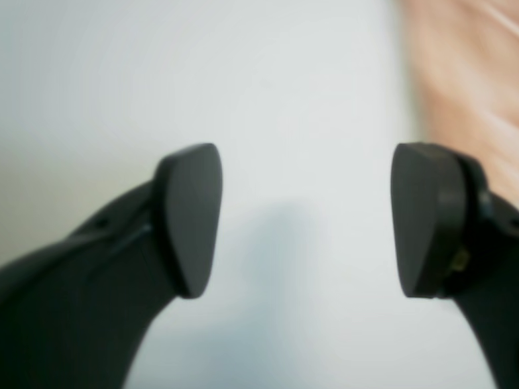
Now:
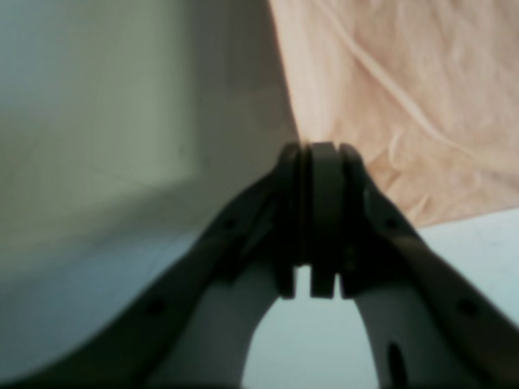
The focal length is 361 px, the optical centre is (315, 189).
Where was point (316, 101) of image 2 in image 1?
out of view
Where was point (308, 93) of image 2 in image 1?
out of view
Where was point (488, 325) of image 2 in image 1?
on the gripper
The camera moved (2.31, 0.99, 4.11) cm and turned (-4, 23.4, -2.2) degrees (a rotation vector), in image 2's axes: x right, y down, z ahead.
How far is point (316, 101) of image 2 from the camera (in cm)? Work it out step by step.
Match in image 1: out of view, so can't triangulate
Depth: about 13.3 cm
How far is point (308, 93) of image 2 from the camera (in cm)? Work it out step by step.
Match in image 1: out of view, so can't triangulate
Depth: about 13.3 cm
